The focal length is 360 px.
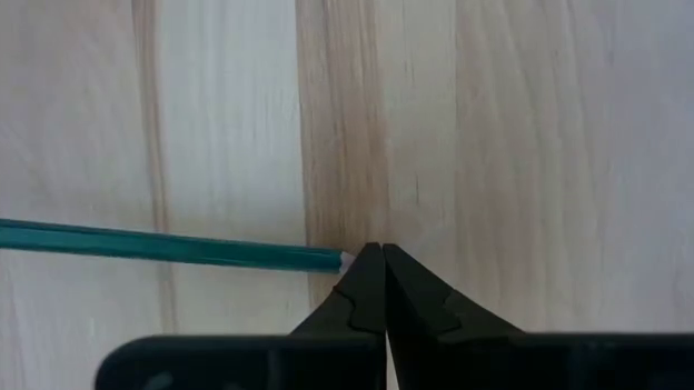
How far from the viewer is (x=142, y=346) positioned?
35mm

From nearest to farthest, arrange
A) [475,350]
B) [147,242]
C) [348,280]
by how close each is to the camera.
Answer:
1. [475,350]
2. [348,280]
3. [147,242]

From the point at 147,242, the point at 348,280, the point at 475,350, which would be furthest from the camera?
the point at 147,242

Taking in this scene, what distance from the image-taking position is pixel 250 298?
12.1 cm

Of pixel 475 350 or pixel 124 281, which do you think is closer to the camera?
pixel 475 350

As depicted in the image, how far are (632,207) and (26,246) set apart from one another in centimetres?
19.7

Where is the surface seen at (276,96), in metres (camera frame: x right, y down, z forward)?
(-0.022, -0.031, 0.115)

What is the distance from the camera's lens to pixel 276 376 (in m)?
0.036

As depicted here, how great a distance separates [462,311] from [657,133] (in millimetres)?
108

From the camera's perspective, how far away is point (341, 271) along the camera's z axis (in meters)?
0.119

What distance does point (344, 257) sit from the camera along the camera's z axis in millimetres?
119

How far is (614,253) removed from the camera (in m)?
0.122

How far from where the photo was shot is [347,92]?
0.115 metres

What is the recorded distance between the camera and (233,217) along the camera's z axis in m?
0.118

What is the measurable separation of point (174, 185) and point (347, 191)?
56 millimetres

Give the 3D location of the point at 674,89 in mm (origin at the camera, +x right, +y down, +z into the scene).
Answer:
(108, -35, 117)

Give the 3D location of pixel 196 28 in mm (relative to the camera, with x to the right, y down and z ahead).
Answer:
(-47, -52, 113)

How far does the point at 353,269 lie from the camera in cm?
8.6

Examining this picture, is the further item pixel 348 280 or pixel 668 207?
pixel 668 207

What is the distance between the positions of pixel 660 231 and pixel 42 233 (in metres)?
0.202

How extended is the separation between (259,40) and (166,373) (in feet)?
0.337

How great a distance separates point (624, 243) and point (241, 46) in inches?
5.66
